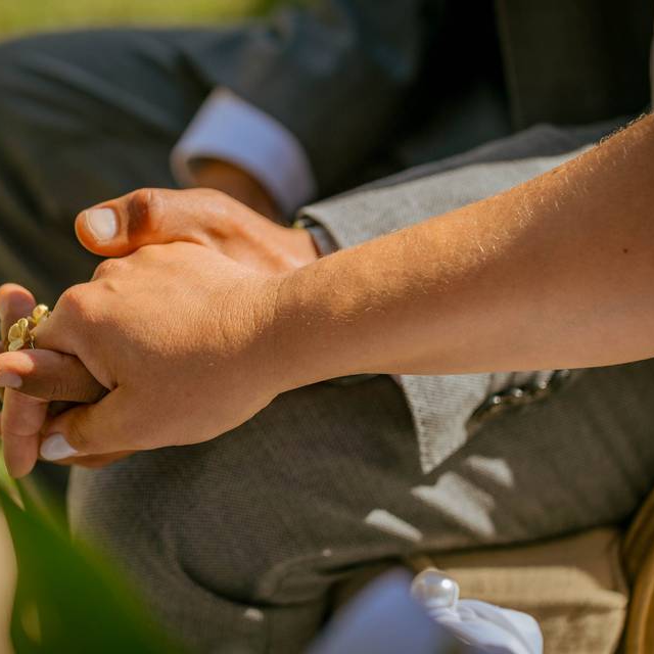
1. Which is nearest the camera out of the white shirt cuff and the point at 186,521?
point at 186,521
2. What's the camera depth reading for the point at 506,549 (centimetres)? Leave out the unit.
68.0
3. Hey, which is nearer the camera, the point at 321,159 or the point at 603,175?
point at 603,175
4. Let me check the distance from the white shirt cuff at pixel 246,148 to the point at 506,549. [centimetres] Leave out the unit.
30.2
